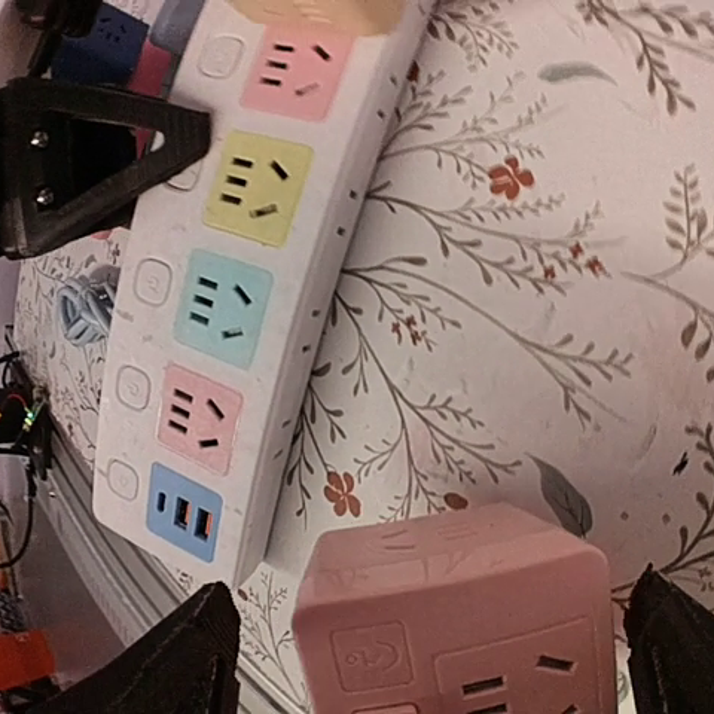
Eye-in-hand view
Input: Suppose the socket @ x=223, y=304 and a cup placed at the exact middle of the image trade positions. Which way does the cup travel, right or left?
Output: left
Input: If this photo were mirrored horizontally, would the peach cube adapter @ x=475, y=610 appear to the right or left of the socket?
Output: left
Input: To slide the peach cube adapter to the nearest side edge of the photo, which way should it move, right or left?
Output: right
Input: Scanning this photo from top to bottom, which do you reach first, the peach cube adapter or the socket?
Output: the socket
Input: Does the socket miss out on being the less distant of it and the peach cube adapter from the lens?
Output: yes
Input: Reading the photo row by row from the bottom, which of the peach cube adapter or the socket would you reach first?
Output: the peach cube adapter
